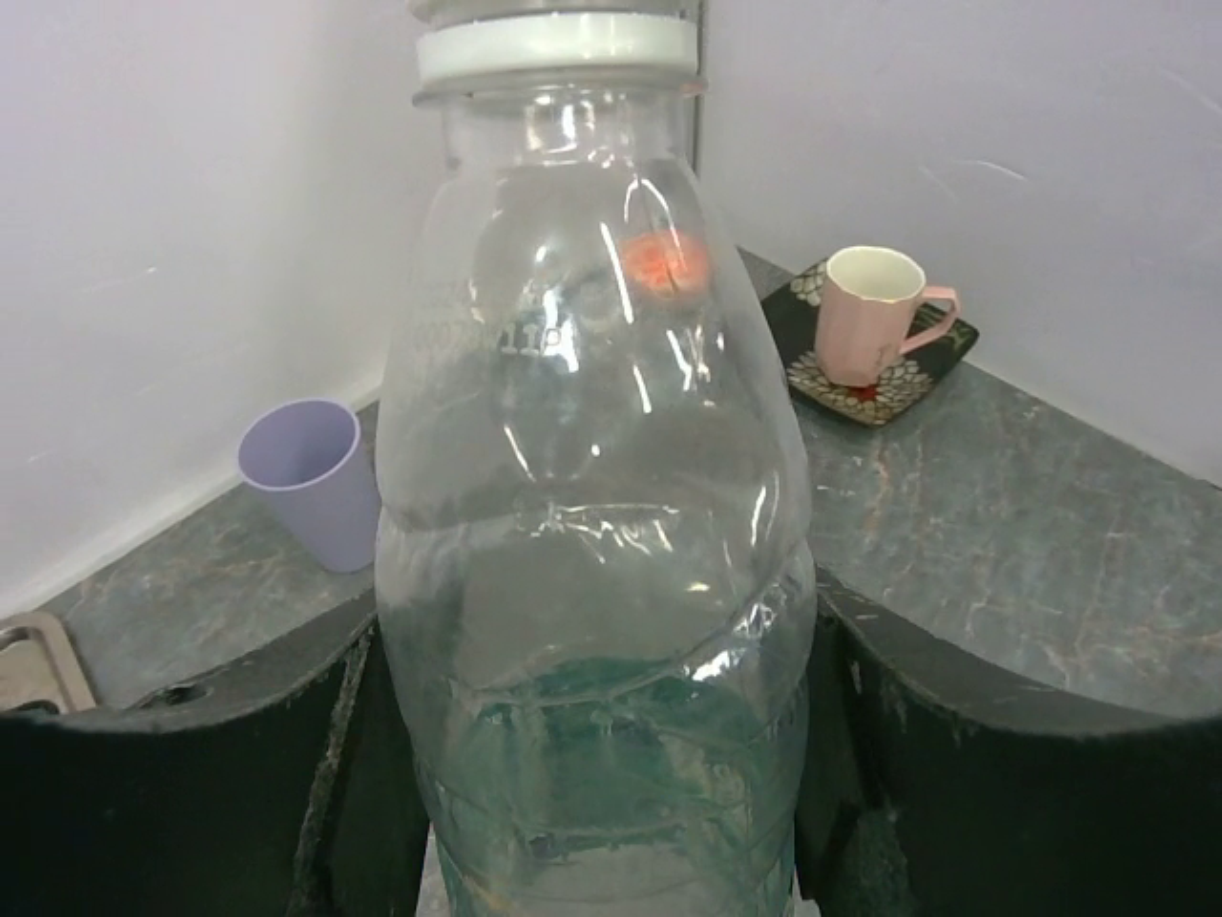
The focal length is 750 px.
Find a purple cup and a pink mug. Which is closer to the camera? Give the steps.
Purple cup: at (302, 459), depth ≈ 57.9 cm
Pink mug: at (875, 287), depth ≈ 66.5 cm
Comparison: 57.9 < 66.5
Closer: purple cup
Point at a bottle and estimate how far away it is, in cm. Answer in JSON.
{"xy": [596, 568], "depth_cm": 7.6}
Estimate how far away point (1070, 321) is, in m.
0.701
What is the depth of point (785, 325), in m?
0.767
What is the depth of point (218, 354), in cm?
62.7
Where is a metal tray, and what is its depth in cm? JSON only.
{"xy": [41, 669], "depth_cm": 55.3}
